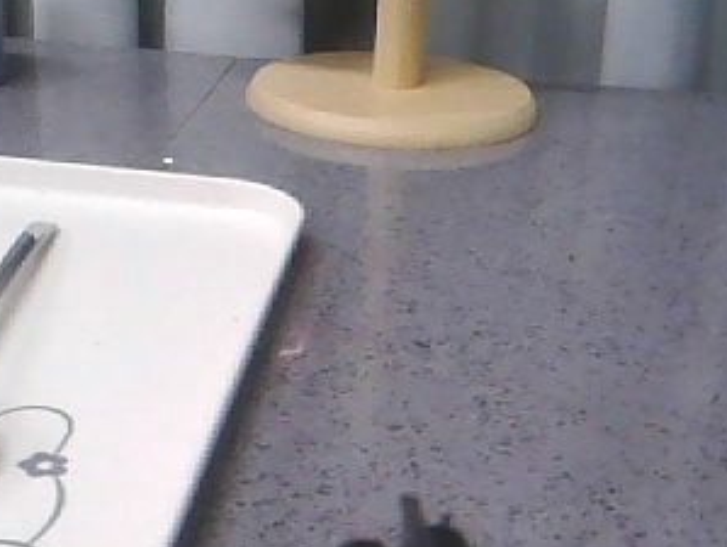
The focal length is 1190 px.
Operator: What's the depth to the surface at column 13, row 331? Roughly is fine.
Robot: 358mm
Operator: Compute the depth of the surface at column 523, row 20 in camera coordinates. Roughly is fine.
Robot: 696mm
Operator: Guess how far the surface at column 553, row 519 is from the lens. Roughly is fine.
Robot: 288mm
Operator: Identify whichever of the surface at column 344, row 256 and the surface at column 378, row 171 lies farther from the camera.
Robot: the surface at column 378, row 171
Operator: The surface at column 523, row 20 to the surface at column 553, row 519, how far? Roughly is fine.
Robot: 460mm
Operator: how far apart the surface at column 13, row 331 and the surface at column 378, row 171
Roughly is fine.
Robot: 209mm
